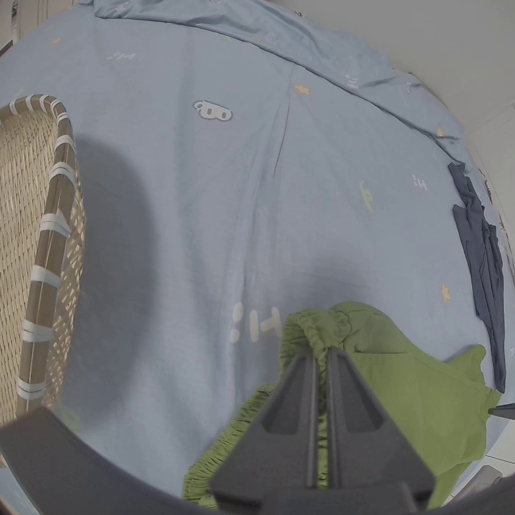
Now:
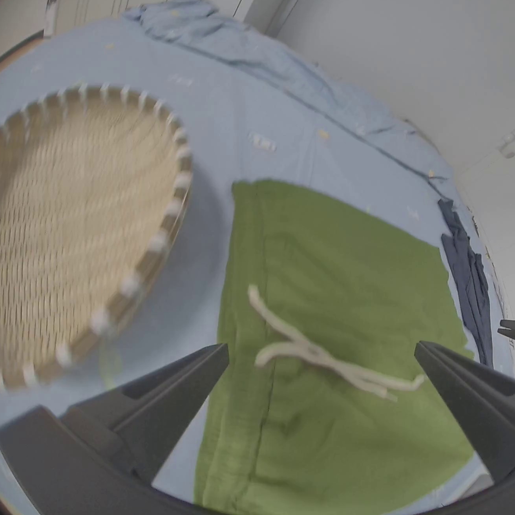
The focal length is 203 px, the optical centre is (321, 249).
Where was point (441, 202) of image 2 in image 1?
[452, 166]
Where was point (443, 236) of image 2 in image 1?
[455, 208]
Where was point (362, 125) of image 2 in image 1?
[355, 76]
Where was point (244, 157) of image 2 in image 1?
[187, 136]
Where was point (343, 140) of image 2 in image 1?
[331, 96]
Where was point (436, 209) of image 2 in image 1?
[446, 175]
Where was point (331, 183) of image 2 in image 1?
[311, 153]
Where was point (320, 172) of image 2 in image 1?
[296, 140]
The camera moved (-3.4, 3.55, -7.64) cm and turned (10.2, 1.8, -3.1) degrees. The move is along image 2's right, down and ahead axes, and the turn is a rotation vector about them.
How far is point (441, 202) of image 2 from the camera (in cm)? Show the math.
In image 1: (452, 166)
Lens distortion: too large to triangulate
Depth by eye ≈ 70.1 cm
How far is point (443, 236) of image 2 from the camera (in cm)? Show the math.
In image 1: (455, 208)
Lens distortion: too large to triangulate
Depth by eye ≈ 56.8 cm
